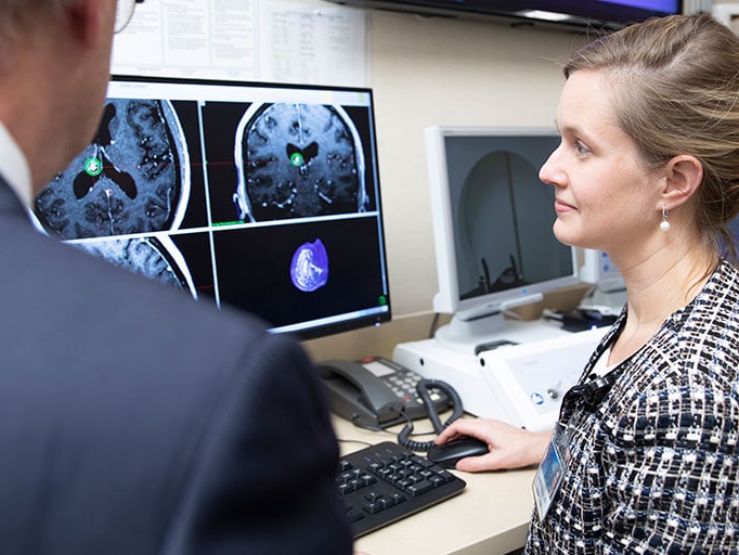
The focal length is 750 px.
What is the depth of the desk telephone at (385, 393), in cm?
147.0
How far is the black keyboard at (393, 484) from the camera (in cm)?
111.5
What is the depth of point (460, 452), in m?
1.257
